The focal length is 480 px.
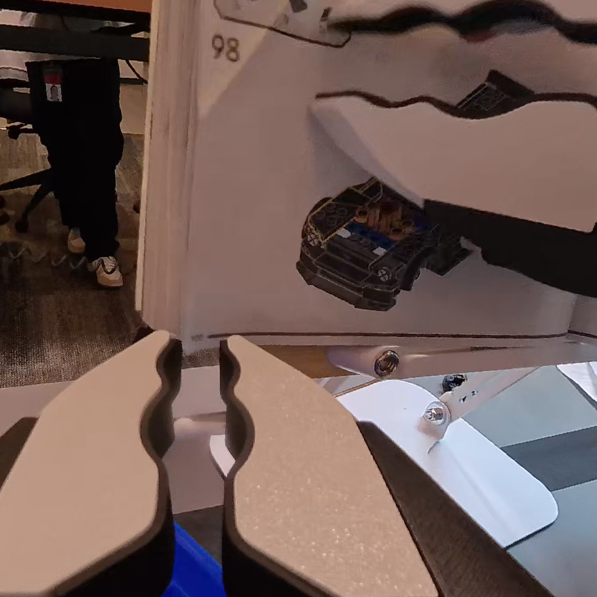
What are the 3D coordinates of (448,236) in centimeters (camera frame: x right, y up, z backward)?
(5.4, 2.0, -20.4)

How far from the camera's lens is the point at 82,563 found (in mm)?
56

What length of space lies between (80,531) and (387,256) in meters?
0.155

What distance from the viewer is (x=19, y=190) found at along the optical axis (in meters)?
2.609

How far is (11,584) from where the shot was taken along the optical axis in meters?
0.052

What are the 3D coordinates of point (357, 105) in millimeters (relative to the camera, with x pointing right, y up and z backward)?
(15, 54, -158)

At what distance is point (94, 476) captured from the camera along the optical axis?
0.233 ft

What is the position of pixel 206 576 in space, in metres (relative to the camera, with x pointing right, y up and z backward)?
(-0.034, -0.105, -0.161)

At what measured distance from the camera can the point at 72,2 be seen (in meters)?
1.118

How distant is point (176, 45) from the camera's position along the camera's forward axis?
0.151 metres

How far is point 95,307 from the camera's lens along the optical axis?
1750 millimetres

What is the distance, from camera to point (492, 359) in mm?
229

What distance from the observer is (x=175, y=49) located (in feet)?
0.496
